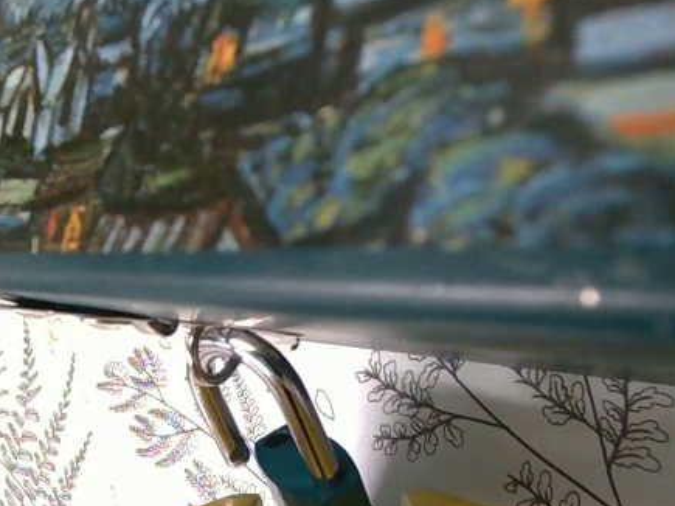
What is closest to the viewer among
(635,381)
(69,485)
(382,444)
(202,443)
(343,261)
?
(343,261)

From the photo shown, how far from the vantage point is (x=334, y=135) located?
0.095 feet

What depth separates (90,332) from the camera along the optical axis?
183 millimetres

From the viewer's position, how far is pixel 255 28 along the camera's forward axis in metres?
0.035

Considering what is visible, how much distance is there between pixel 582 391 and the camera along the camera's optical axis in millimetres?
90

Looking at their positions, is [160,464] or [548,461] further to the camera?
[160,464]

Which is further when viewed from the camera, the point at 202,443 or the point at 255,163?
the point at 202,443

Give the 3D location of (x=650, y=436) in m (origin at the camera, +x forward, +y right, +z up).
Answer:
(0.082, 0.043, -0.025)

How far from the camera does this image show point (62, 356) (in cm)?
19.0

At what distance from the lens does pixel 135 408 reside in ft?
0.522

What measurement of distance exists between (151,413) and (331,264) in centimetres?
14.2

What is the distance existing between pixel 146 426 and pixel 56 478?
0.153 ft

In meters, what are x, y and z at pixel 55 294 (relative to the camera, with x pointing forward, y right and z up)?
(0.045, -0.021, -0.003)

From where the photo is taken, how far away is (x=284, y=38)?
0.033m

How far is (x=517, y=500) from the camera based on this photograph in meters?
0.091

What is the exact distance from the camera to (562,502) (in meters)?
0.087

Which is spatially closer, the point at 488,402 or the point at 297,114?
the point at 297,114

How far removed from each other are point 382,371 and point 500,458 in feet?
0.089

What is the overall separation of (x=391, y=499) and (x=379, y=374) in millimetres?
22

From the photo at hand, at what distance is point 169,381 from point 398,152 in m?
0.139

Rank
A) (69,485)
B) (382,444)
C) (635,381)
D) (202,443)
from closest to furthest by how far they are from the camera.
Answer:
(635,381)
(382,444)
(202,443)
(69,485)

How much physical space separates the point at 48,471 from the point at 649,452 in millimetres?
169

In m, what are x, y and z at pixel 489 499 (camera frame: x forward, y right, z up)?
(0.094, 0.024, -0.039)
